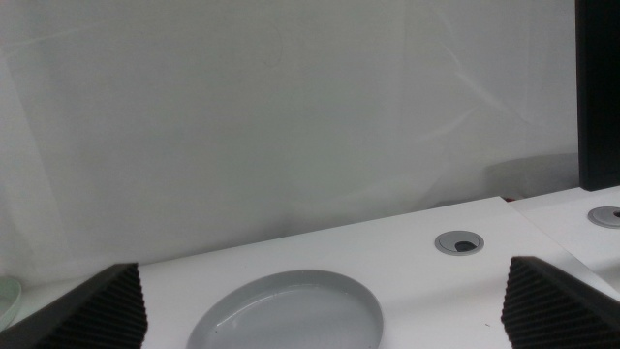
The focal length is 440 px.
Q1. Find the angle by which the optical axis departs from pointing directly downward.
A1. 71°

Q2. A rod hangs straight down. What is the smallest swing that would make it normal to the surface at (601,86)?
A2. 89°

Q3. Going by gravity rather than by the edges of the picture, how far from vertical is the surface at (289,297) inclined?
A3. 86°

